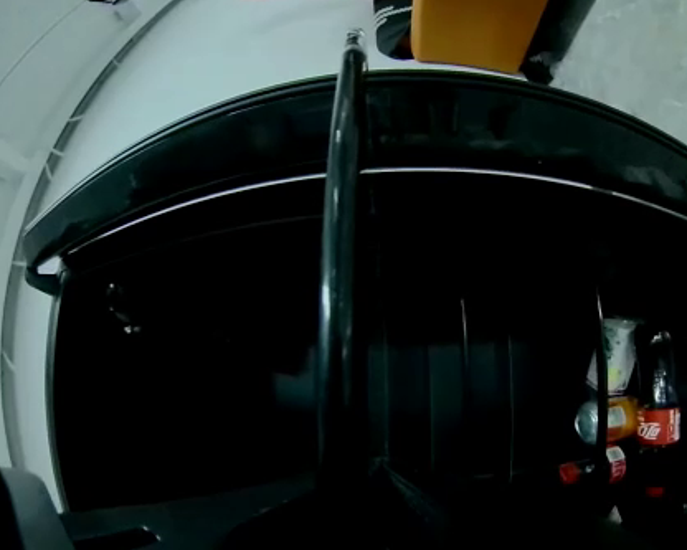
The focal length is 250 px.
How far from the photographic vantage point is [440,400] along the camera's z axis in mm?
340

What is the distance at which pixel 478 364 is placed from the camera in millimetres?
346

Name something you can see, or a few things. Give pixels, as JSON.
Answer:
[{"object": "bottles", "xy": [658, 421]}]

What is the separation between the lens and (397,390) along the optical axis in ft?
1.18

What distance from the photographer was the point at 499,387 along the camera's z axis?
32.5cm

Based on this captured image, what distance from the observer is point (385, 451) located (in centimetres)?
32.7

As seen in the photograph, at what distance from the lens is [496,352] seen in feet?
1.13

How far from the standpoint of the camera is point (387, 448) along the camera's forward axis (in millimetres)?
330
